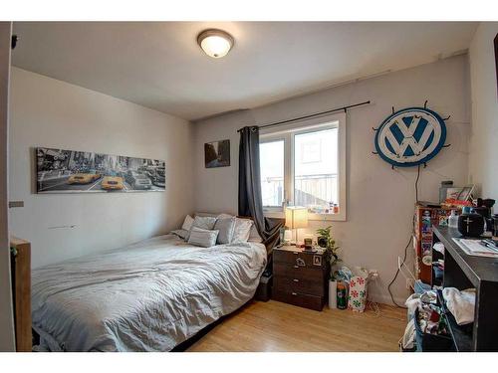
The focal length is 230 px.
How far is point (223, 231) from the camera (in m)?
2.98
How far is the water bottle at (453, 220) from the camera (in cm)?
140.8
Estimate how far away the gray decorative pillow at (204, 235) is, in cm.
285.0
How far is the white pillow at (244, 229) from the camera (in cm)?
298.2
